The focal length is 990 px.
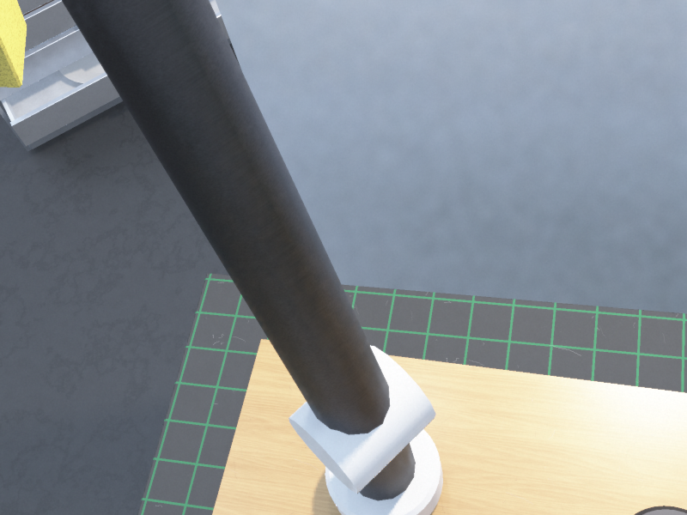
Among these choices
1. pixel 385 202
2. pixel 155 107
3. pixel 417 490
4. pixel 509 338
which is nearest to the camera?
pixel 155 107

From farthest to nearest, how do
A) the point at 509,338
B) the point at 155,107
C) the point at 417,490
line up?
the point at 509,338
the point at 417,490
the point at 155,107

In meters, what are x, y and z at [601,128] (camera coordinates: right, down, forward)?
(0.270, -0.135, 1.039)

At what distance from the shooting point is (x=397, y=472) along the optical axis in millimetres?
759

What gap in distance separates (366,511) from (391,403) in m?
0.147

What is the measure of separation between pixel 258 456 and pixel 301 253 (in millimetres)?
380

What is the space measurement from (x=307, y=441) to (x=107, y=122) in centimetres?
161.1

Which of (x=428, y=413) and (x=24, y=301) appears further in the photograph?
(x=24, y=301)

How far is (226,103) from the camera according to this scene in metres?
0.451

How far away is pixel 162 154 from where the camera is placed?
47.1 centimetres

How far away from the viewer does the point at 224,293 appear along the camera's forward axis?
96.5 centimetres

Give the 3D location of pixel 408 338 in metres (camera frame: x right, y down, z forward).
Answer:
(0.059, 0.074, 0.908)

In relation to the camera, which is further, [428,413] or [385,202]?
[385,202]

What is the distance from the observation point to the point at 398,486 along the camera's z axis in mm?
783

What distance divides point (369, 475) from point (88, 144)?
1.632 m

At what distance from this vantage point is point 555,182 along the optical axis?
1.137 meters

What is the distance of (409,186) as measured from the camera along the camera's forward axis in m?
1.200

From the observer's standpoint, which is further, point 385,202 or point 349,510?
point 385,202

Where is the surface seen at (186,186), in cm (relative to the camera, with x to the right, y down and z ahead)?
(-7.6, -3.5, 48.4)

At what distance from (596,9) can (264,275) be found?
0.507 meters

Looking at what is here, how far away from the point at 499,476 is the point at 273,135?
1.676 feet

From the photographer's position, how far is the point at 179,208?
2038 millimetres

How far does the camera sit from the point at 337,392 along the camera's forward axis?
638 mm
